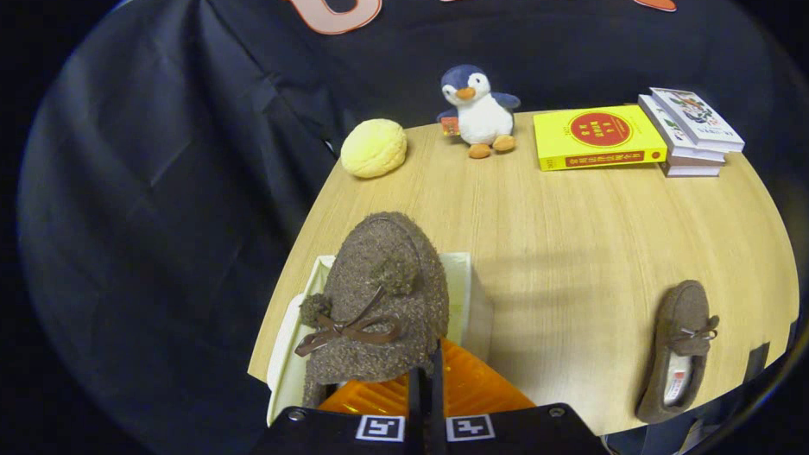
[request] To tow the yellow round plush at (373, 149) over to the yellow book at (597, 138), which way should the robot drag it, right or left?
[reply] right
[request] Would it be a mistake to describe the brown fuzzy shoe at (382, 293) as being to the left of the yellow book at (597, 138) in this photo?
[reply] no
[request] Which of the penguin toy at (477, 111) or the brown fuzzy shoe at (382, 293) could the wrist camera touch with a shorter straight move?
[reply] the brown fuzzy shoe
